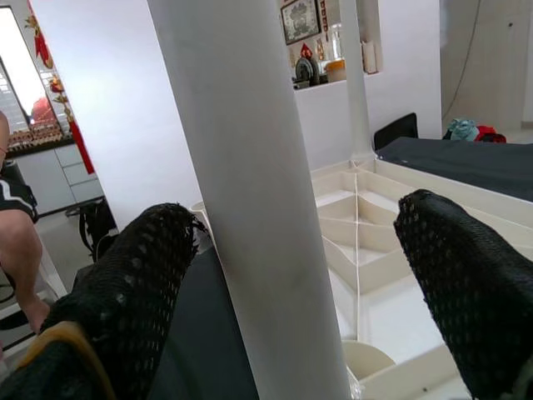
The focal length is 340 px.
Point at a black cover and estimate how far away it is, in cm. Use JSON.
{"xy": [475, 278], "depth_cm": 6.5}
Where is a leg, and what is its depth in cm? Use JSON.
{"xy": [13, 221], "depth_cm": 92.8}
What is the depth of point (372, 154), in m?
0.64
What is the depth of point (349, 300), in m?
0.32
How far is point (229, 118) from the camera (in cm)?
8.3
